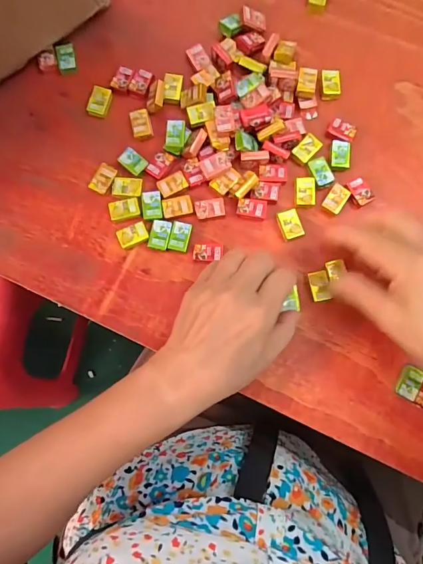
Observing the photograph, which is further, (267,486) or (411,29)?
(411,29)

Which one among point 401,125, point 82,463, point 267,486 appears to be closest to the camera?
point 82,463

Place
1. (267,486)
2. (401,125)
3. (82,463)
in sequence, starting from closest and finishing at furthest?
(82,463) < (267,486) < (401,125)

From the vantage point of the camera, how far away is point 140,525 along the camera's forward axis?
248mm

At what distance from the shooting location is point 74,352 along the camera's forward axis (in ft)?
2.85

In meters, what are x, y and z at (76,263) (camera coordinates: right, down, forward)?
(-0.119, -0.017, 0.337)

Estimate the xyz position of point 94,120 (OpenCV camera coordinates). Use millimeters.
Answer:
(-109, -151, 356)

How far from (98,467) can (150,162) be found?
9.80 inches

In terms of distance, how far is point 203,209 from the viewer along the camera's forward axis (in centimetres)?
33.6

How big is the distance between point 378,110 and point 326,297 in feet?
0.63

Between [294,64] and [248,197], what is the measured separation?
141 mm

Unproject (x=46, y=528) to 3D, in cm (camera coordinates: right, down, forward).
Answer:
(-11.1, 16.6, 25.7)

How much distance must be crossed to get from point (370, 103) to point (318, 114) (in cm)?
5.2

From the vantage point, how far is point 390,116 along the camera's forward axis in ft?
1.19

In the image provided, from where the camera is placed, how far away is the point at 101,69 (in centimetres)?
35.9

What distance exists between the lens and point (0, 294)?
2.073ft

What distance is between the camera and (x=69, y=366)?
855 mm

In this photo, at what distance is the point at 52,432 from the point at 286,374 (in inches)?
7.26

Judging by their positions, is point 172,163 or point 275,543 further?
point 172,163

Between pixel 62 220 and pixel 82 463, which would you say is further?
pixel 62 220

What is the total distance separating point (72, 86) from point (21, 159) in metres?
0.08

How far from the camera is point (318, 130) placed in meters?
0.36

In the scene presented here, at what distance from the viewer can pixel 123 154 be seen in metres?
0.34
